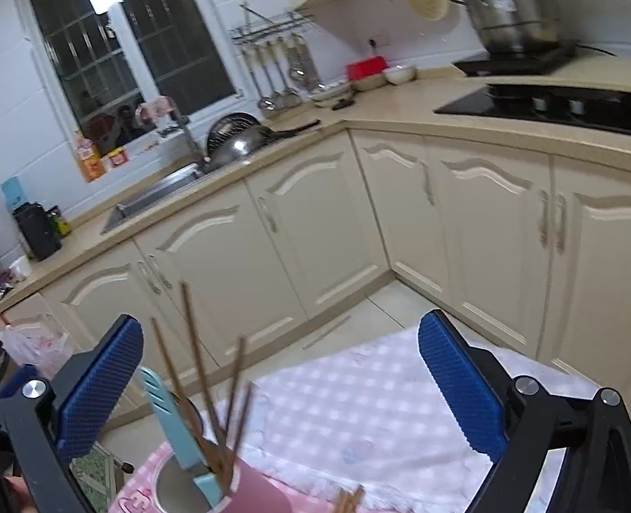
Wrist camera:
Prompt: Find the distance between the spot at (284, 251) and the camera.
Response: 1.30 m.

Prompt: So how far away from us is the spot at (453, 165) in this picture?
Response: 0.85 m.

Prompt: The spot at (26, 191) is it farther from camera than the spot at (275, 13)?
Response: No.

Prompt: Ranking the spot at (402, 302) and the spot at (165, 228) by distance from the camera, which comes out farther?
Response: The spot at (402, 302).

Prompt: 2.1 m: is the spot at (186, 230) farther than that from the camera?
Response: No.

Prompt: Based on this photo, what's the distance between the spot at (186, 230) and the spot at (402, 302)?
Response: 0.94 m.

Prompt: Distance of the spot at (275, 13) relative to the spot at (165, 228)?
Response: 1.24 m.

